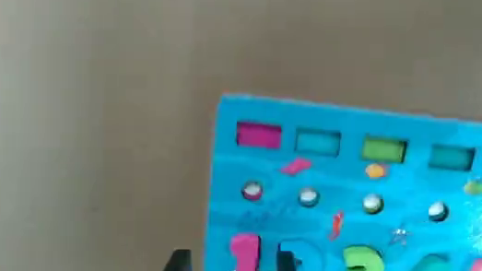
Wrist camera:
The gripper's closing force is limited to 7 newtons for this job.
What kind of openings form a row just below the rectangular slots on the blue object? A row of round holes runs below the rectangular slots.
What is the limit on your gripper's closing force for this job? The closing force is limited to 7 newtons.
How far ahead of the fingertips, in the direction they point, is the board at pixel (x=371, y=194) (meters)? 0.034 m.
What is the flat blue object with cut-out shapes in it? It looks like a blue board or tray with shaped slots and pieces in it.
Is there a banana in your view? No, there is no banana in view.
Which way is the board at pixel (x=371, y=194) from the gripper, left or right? Right.
